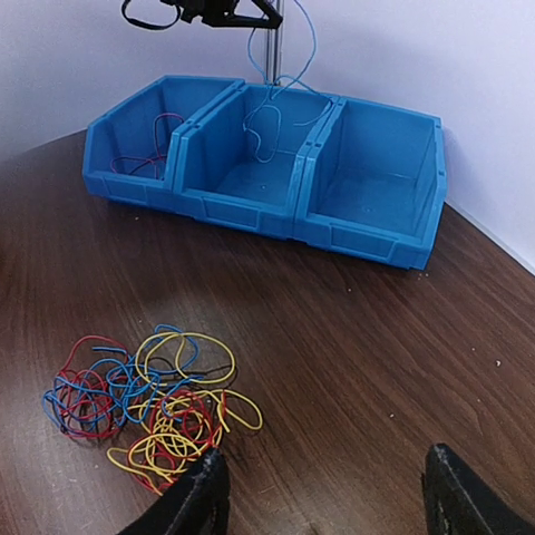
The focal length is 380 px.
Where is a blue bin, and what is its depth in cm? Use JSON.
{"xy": [373, 190], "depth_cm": 55.0}
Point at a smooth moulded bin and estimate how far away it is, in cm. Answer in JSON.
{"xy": [242, 155], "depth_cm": 58.0}
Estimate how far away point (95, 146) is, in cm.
42.9
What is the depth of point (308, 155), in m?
0.390
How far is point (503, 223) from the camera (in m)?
0.516
